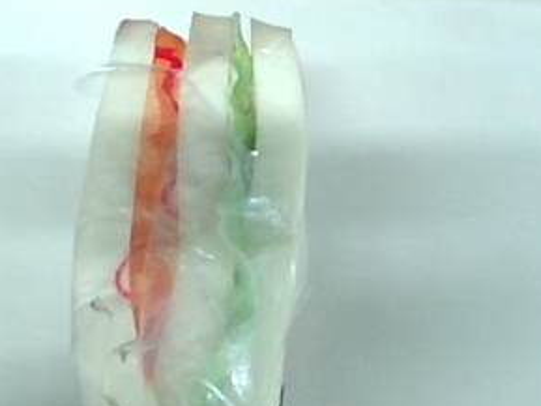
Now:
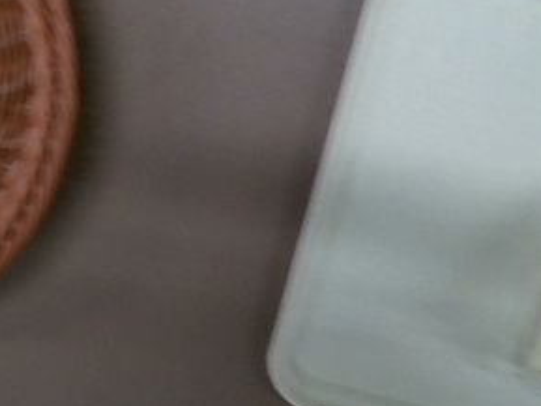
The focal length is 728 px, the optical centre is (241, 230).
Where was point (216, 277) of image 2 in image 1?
out of view
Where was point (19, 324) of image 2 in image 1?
out of view
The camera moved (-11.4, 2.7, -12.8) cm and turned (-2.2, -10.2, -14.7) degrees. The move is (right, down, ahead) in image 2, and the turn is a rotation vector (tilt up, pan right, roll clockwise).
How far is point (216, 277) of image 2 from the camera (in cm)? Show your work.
Same point in image 1: out of view, so can't triangulate
Depth by eye: about 43.4 cm
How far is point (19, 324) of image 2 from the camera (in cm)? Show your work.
Same point in image 1: out of view, so can't triangulate
Depth by eye: about 45.8 cm
